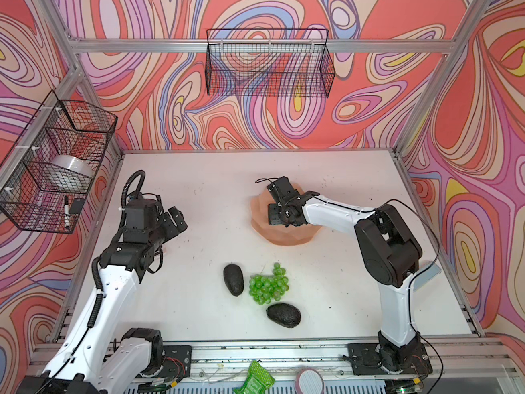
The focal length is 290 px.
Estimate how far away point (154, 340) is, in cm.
66.0
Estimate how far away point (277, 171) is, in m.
1.162
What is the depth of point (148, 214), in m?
0.617
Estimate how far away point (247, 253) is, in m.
0.937
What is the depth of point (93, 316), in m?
0.448
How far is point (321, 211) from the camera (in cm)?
67.3
